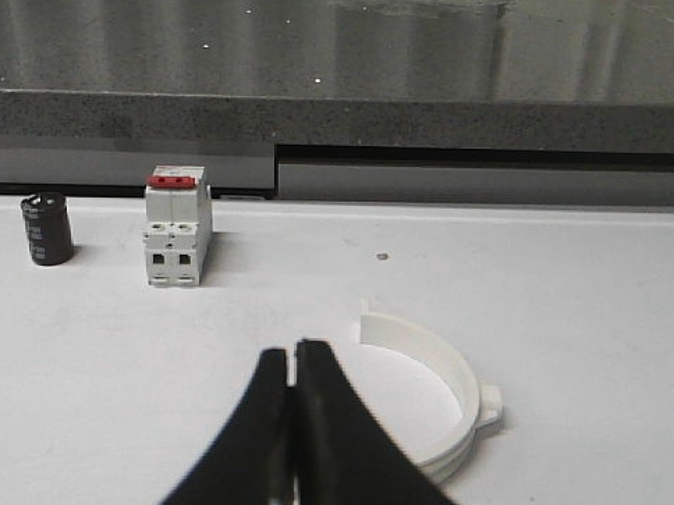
Prompt: What distance separates the breaker near x=177, y=228 from the camera, in millimeters? Leave out the unit.
Response: 450

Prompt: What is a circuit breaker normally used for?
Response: Cutting off power during an electrical fault

Prompt: Tell me how far into the scene the spot at pixel x=606, y=501 sits, measured from the camera. (in millimeters) Leave out the unit.
Response: 335

Prompt: how far the breaker near x=177, y=228 from the spot at pixel x=502, y=223
(in millimeters) Leave out the unit.
Response: 269

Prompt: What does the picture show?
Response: A dark gripper reaches over a white surface holding a curved white part, a circuit breaker with a red switch, and a small black cylinder, with a speckled grey ledge behind.

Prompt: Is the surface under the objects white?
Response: Yes, the surface is white.

